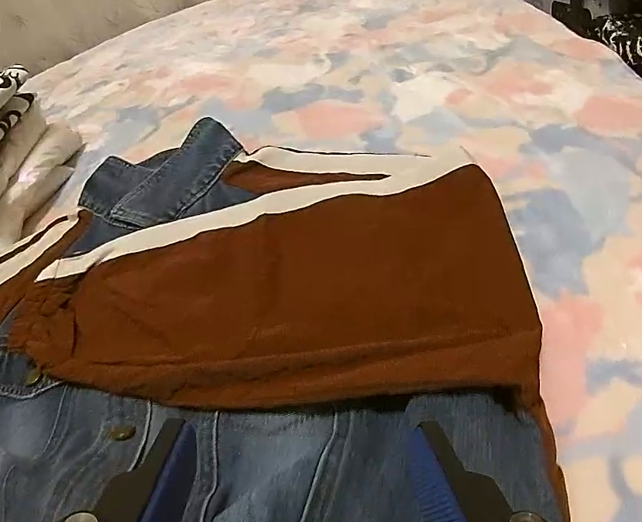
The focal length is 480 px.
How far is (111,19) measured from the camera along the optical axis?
134.3cm

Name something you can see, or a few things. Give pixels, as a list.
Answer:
- denim (298, 520)
- folded sleeve (298, 288)

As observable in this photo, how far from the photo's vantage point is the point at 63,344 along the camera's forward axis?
0.363m

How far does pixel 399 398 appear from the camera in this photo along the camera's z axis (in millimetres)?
288

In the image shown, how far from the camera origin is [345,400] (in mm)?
293

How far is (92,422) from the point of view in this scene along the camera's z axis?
30.7 centimetres

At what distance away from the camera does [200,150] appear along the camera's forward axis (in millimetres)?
531

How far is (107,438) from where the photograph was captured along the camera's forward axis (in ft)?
0.973

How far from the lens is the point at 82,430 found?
30.4cm
